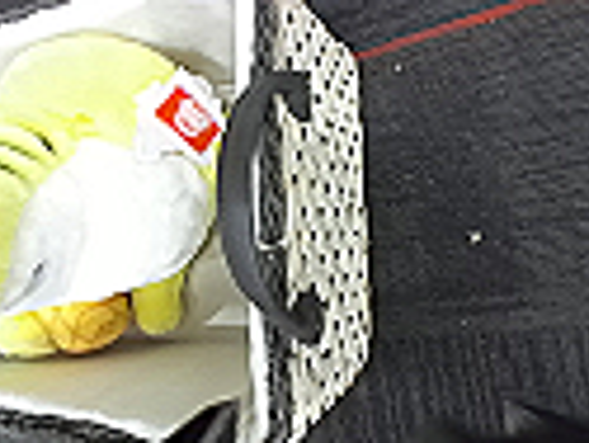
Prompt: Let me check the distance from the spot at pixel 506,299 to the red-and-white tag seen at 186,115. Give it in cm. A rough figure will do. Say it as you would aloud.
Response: Twenty-eight centimetres.

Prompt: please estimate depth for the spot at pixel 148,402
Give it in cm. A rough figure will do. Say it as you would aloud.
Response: Twenty-seven centimetres.

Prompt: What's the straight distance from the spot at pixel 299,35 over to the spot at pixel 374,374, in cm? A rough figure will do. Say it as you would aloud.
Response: Twenty-eight centimetres.

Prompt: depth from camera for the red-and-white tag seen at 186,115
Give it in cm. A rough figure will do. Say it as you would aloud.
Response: Twenty-nine centimetres.

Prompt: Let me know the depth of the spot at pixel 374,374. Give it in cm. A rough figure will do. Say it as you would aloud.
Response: Thirty-six centimetres.

